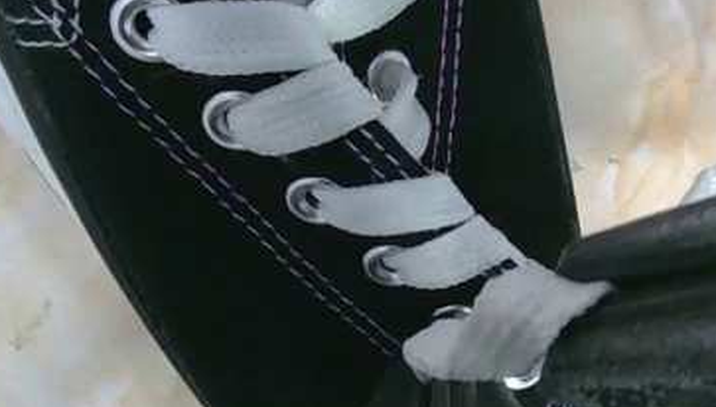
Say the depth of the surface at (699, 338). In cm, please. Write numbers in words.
Seven centimetres.
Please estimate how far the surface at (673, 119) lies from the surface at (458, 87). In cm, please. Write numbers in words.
Eight centimetres.
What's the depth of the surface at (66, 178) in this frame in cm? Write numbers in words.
Thirteen centimetres.
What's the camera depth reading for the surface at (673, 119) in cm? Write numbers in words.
Twenty centimetres.
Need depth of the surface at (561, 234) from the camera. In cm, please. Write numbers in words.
Sixteen centimetres.
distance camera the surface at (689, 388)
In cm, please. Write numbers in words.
Seven centimetres.
